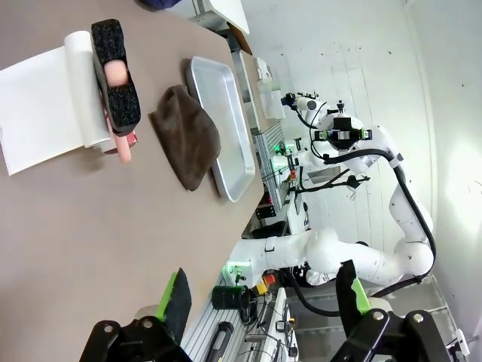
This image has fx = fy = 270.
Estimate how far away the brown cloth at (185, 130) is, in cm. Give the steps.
Actual size: about 17.5 cm
Edge pixels: (166, 92), (206, 172)
Size in the image = sqrt((206 - 166)^2 + (172 - 92)^2) = 89 px
Distance from the camera = focal length * actual size / size in the image = 270 * 17.5 / 89 = 53.1 cm
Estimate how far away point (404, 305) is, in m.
2.986
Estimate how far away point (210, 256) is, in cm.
55.6
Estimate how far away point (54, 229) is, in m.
0.236
